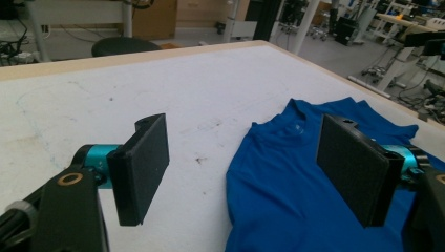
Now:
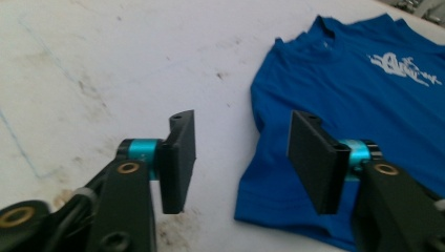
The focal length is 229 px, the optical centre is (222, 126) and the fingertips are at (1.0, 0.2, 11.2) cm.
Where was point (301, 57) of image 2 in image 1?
[275, 140]
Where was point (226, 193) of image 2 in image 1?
out of view
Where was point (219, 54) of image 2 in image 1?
[200, 136]
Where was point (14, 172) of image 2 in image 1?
out of view
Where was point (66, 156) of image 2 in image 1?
out of view
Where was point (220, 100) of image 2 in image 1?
[197, 187]
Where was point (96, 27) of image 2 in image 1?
[88, 109]
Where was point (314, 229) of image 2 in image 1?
out of view
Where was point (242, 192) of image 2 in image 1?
out of view
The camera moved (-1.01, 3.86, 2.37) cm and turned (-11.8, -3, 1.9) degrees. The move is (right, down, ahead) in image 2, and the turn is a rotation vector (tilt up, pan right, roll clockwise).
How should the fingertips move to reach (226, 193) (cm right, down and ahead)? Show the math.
Same point in image 1: out of view, so can't triangulate
Estimated depth ≈ 15.7 cm
Right of the camera = (x − centre x) × depth / focal length = (226 − 222) × 15.7 / 229 = 0.3 cm
Down from the camera = (y − centre y) × depth / focal length = (193 − 126) × 15.7 / 229 = 4.6 cm
Offset = (right, down, depth) − fingertips = (0.3, 4.6, 15.7) − (1.0, 0.2, 11.2) = (-0.7, 4.4, 4.5) cm
Between the fingers? no
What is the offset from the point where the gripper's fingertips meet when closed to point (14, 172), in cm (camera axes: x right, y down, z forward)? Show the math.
Same point in image 1: out of view, so can't triangulate
Estimated depth ≈ 14.3 cm
Right of the camera ≈ -13.2 cm
Down from the camera ≈ 3.0 cm
Offset = (right, down, depth) − fingertips = (-13.2, 3.0, 14.3) − (1.0, 0.2, 11.2) = (-14.2, 2.8, 3.1) cm
Between the fingers? no
